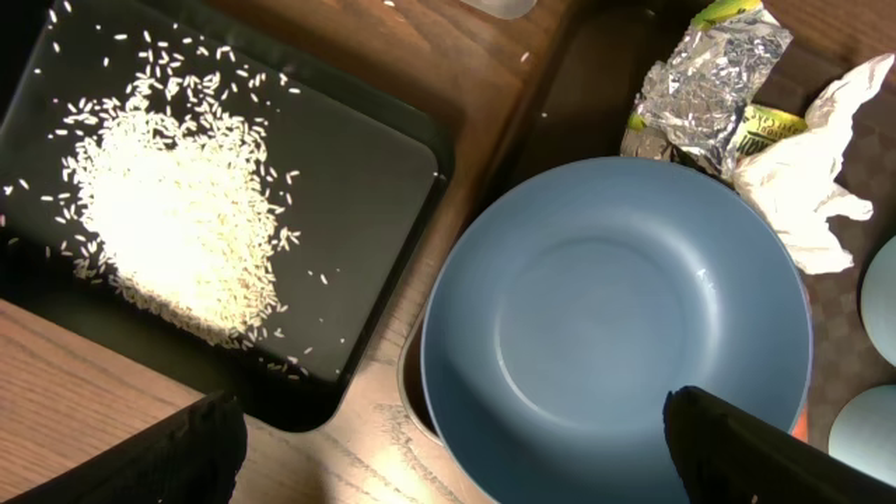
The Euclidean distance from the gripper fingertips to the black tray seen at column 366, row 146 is 209 millimetres.
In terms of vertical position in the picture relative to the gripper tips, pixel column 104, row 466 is further down.
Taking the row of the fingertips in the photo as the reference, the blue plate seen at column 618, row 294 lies above it.
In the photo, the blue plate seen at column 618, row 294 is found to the right of the gripper.
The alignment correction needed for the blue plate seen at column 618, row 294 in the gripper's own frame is 101 millimetres right and 72 millimetres down.
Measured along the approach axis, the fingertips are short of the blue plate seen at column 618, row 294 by 167 millimetres.
